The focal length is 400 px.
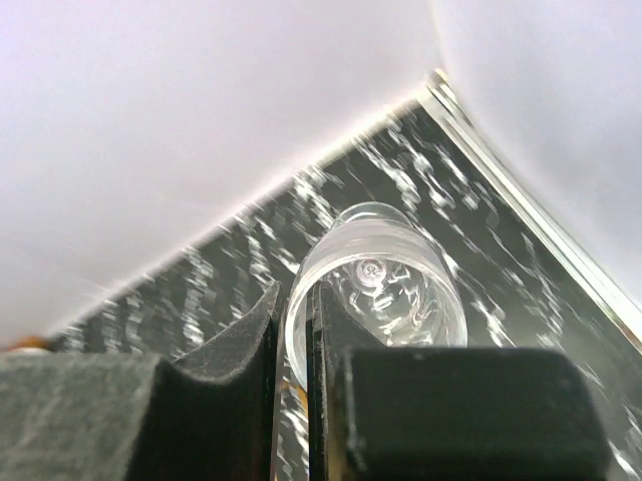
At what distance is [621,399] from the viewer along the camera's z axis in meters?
0.40

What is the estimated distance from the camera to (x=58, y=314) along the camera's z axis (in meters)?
0.83

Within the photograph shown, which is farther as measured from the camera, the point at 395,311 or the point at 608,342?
the point at 608,342

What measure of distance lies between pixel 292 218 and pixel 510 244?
349 mm

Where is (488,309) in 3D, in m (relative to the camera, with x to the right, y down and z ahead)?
(0.207, 0.081, 0.490)

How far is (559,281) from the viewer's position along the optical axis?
469mm

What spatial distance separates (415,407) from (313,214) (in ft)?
2.12

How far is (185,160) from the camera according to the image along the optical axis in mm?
658

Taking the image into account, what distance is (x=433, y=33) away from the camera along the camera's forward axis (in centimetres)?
62.7

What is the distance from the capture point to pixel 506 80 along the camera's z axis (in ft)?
1.50

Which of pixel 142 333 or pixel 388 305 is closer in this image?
pixel 388 305

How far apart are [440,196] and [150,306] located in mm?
561

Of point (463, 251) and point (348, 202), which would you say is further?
point (348, 202)

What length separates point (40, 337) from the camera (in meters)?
0.85

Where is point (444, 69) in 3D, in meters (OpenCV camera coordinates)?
(0.211, -0.299, 0.672)

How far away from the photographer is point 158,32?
1.662ft

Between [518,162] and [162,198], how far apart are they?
57.9cm
